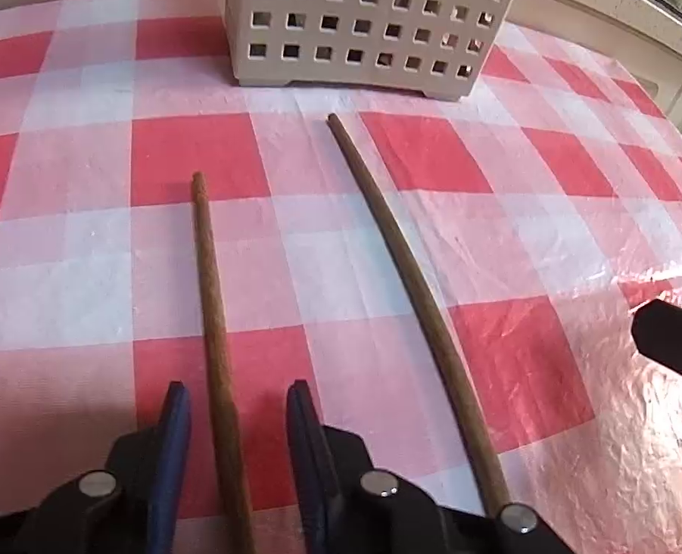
Give me the range from the camera to point (235, 176). Roughly is fine. Answer in a sentence. From where the picture was taken, point (235, 176) is about 7 inches away.
Does the camera see point (91, 2) from a shorter distance than point (355, 304)? True or false? false
For this image, is the camera closer to point (265, 515) or not, when compared with point (133, 548)? True or false? false
Tell me the distance from the viewpoint to point (59, 481). Roughly is fine. Answer in a sentence. The z-distance from the camera to point (59, 481) is 4 inches.
Not the pixel distance, the real one: how far is point (59, 481) from point (235, 176)? Roughly is fine. Answer in a sentence. A straight line from point (59, 481) to point (235, 176) would be 5 inches long.
What depth does the camera see point (520, 182) at? Roughly is fine. Answer in a sentence. Point (520, 182) appears at a camera distance of 9 inches.
Could you tell me how far apart point (91, 2) and point (265, 515) really are? Roughly is fine. Answer in a sentence. A string stretched from point (91, 2) to point (265, 515) would measure 13 inches.
